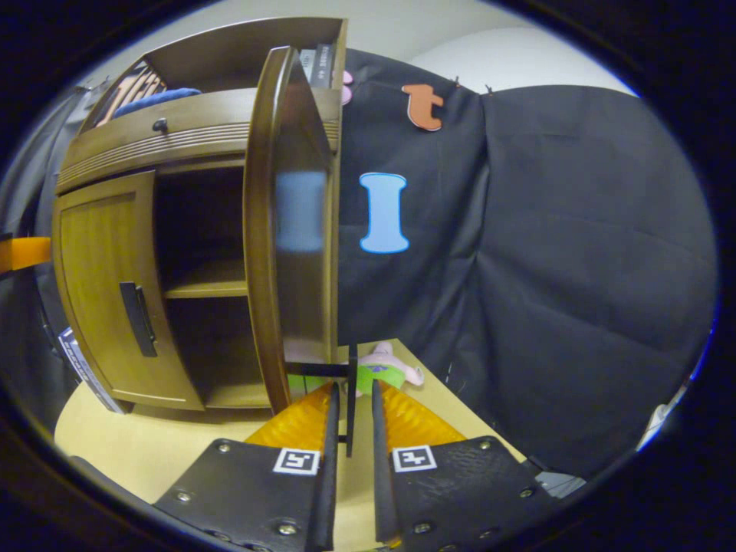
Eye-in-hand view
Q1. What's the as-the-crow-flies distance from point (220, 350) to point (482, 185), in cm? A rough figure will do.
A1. 113 cm

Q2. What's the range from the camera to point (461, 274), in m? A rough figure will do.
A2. 0.97 m

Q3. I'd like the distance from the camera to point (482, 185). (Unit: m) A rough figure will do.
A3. 0.86 m

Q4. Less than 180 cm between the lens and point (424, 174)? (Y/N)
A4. Y

